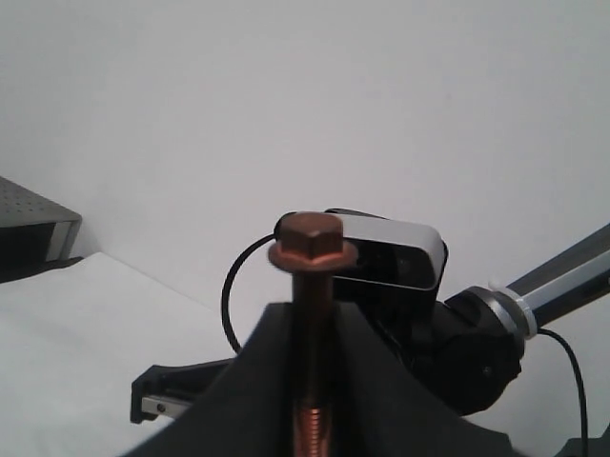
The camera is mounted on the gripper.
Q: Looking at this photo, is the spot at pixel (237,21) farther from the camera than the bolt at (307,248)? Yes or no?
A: Yes
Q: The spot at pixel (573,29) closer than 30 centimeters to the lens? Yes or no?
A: No
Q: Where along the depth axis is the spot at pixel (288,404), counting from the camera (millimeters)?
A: 96
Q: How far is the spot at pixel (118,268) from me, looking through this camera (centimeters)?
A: 81.3
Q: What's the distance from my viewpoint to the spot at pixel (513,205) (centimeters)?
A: 70.7
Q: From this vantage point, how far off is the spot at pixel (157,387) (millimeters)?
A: 201
